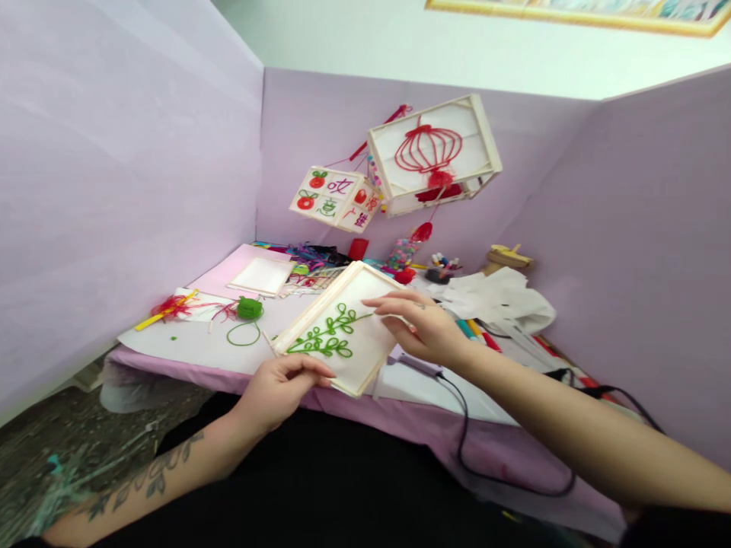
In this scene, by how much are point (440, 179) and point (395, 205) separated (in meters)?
0.209

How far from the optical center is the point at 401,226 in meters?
0.816

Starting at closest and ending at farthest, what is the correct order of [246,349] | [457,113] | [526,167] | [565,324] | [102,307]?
1. [102,307]
2. [246,349]
3. [457,113]
4. [565,324]
5. [526,167]

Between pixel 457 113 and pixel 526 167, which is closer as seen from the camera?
pixel 457 113

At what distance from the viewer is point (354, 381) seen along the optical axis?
0.973 feet

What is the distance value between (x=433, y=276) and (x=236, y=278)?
58.7cm

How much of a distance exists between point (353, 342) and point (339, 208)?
1.307 feet

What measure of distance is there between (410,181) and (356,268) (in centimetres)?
30.0

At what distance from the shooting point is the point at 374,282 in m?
0.353

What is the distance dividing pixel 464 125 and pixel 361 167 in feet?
0.811

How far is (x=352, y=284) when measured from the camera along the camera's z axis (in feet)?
1.106

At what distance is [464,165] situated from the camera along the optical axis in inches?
19.60

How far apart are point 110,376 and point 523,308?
0.809m

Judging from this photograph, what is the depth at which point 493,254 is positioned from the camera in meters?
0.705

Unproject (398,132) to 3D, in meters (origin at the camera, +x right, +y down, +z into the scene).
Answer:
(0.062, -0.376, 0.507)

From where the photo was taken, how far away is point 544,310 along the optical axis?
603mm

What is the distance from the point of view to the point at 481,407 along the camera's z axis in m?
0.389

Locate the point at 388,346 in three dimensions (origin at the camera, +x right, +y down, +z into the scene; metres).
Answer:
(0.028, 0.128, 0.333)

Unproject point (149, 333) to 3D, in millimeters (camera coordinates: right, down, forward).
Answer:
(-357, 133, 329)

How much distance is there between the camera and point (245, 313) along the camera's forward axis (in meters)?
0.409

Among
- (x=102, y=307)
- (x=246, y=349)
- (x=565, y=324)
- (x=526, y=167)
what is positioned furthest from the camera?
(x=526, y=167)

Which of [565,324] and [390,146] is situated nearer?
[390,146]

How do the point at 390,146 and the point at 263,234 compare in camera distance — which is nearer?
the point at 390,146
